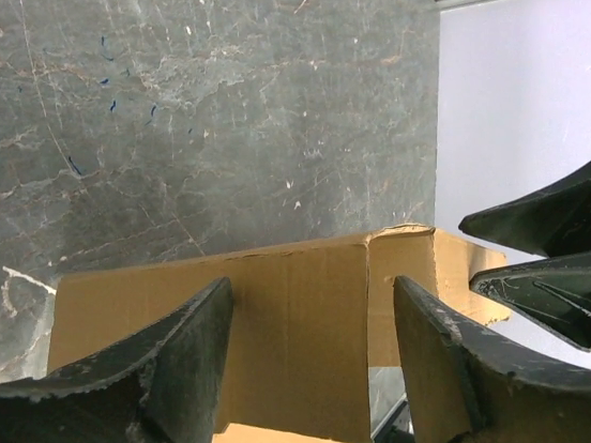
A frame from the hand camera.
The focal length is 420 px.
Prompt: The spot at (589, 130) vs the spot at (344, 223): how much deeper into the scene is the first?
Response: Along the optical axis, the spot at (589, 130) is offset behind the spot at (344, 223) by 8.2 in.

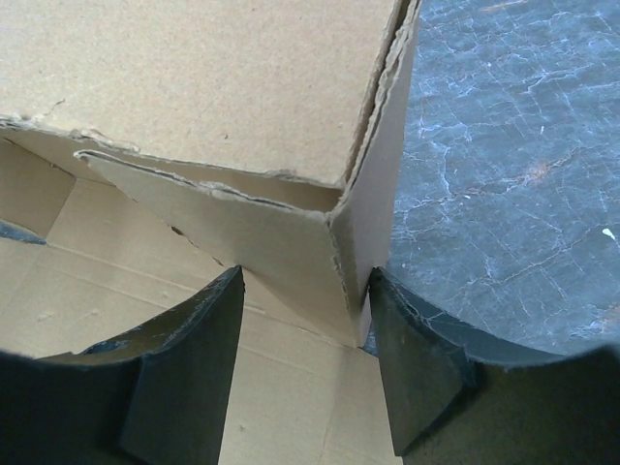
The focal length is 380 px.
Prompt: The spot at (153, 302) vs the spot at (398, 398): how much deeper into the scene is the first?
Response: Along the optical axis, the spot at (153, 302) is offset behind the spot at (398, 398) by 6.1 in.

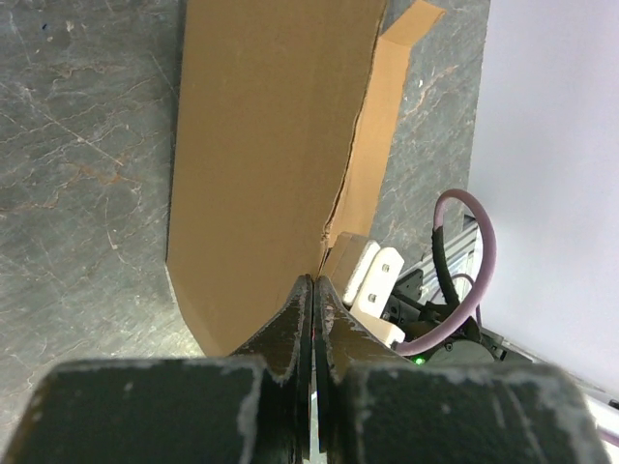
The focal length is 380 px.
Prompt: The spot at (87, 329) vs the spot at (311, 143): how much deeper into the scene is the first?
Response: Along the optical axis, the spot at (87, 329) is offset behind the spot at (311, 143) by 6.7 in.

